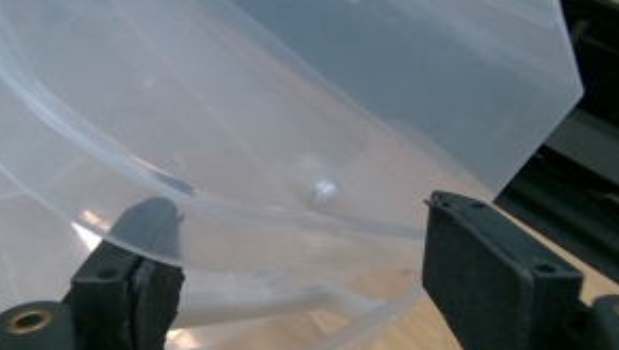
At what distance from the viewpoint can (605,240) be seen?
1.671 m

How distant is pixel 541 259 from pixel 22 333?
0.081m

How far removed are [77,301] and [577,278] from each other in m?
0.078

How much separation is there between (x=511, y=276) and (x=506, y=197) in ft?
5.793

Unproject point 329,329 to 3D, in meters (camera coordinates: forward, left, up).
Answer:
(0.288, -0.012, -0.097)

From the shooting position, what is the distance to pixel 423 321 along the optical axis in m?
0.316

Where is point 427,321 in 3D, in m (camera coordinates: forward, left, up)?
(0.317, -0.079, -0.099)

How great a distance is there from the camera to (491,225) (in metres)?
0.092

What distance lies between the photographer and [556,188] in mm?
1846

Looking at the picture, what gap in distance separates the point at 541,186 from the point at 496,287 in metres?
1.943

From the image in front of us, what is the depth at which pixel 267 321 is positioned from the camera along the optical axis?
0.914ft

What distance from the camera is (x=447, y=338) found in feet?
1.019

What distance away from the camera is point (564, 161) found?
1.881 meters

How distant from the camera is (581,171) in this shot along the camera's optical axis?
1863 mm

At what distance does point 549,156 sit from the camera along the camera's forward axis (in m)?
1.927

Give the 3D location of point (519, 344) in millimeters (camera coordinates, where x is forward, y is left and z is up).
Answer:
(77, -34, -27)
